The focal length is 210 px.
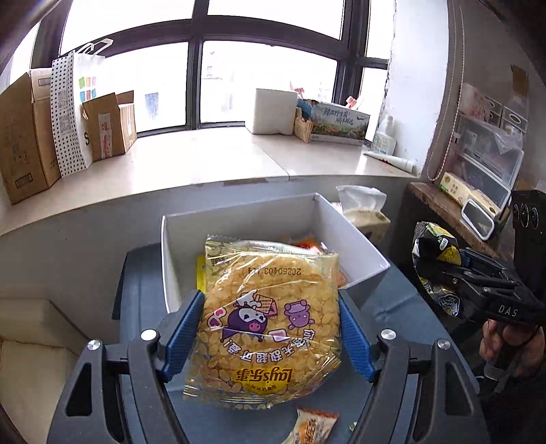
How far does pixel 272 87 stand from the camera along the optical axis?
778 millimetres

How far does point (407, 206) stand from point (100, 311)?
1139 mm

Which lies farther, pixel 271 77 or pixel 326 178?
pixel 271 77

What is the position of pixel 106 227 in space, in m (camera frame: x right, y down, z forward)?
(-0.335, -0.020, 0.336)

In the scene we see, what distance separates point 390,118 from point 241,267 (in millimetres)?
855

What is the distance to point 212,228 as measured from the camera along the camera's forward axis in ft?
1.136

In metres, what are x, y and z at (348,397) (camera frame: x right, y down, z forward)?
(0.113, 0.229, 0.217)

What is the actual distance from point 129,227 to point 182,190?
0.461 ft

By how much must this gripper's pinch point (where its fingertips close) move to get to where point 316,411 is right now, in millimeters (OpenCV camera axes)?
(61, 190, 66)

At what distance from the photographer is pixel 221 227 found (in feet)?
1.155

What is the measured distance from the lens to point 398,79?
53.7cm

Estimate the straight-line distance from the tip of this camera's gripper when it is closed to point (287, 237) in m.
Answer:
0.297

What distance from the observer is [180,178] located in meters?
0.384

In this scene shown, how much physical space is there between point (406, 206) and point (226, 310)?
813mm

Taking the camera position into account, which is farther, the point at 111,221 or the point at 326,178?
the point at 326,178

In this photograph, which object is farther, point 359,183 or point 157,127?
point 157,127

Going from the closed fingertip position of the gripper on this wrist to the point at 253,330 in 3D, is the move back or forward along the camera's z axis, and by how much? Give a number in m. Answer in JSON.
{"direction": "back", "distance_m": 0.034}

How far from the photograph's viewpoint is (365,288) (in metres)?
0.263

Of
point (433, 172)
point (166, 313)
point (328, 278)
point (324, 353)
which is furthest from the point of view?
point (433, 172)

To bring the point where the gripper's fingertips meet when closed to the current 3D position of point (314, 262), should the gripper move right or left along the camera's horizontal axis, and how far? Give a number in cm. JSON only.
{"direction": "right", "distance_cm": 2.7}

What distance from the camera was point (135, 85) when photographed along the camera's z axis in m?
0.553

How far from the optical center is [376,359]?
0.064m

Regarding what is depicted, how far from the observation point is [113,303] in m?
0.459

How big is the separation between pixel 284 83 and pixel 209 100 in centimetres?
35.2

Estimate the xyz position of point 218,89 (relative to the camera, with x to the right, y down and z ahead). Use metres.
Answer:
(-0.217, -0.625, 0.710)

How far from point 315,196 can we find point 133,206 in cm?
35.7

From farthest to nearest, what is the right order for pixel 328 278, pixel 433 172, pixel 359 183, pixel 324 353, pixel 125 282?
pixel 433 172 > pixel 359 183 > pixel 125 282 > pixel 328 278 > pixel 324 353
